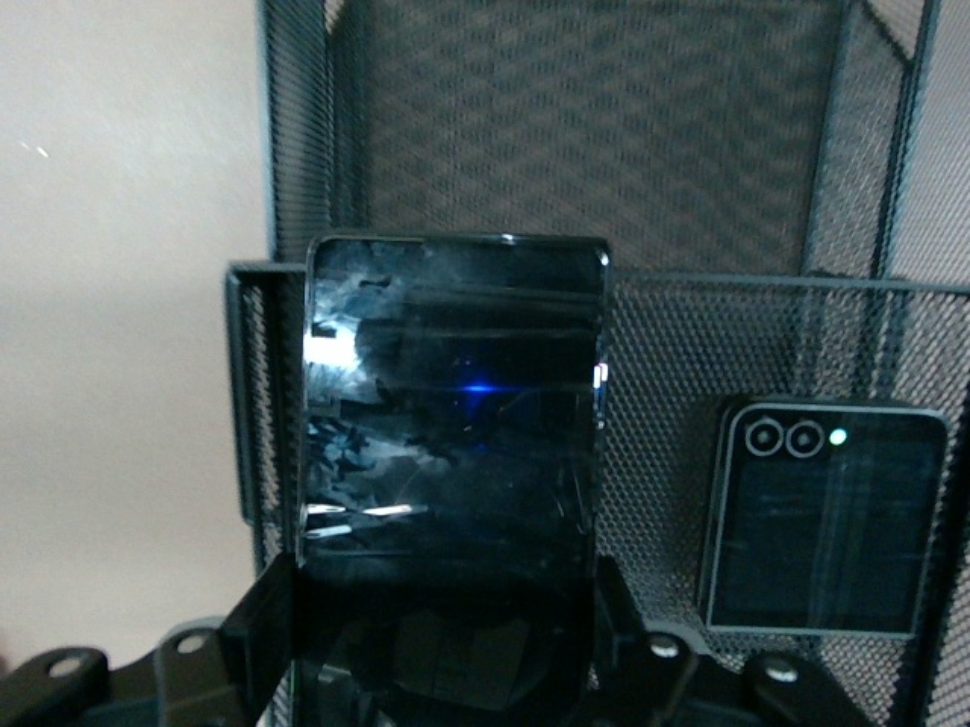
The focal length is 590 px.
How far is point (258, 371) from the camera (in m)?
0.180
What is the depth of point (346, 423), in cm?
14.0
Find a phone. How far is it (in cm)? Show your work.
Pixel: (826, 485)
Opposite edges: (711, 505), (929, 532)
Size in the image = √((929 − 711)² + (532 − 505)²) = 220 px
Physical size ≈ 7.3 cm
Depth = focal length × physical size ÷ size in the image = 590 × 7.3 ÷ 220 = 19.6 cm
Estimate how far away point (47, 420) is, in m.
0.331
